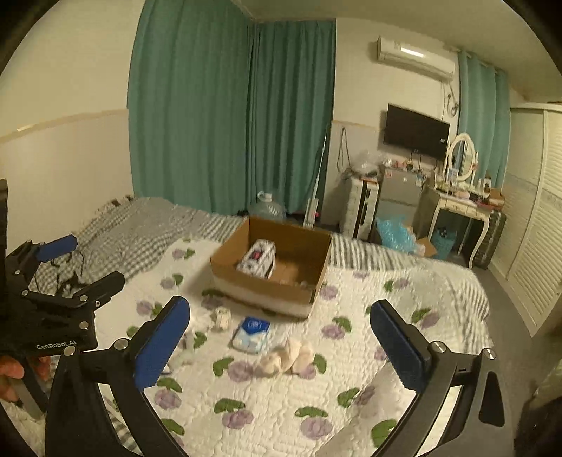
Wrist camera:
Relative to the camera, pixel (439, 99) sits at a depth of one hundred forty-two centimetres.
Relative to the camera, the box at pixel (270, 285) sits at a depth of thirty-seven centimetres.
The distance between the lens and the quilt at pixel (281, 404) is twenty-five centimetres.
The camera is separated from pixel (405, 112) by one hundred fifty-seven centimetres.
